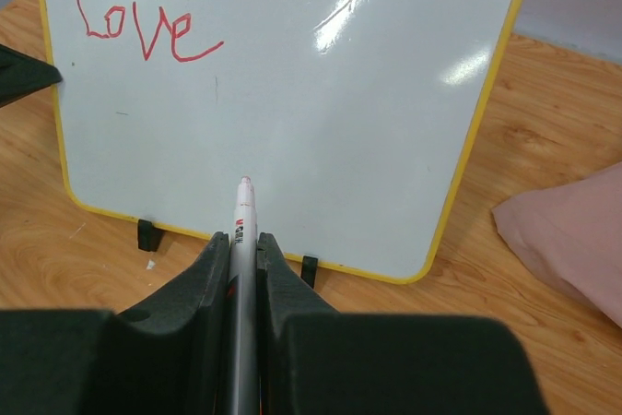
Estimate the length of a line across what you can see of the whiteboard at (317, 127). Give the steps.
Actual span ≈ 34.8 cm
Opposite edges: (58, 127), (475, 127)
Span in pixels = 475 - 58 = 417 px
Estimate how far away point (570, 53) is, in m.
0.468
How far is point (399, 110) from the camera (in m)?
0.268
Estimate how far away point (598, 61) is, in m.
0.458
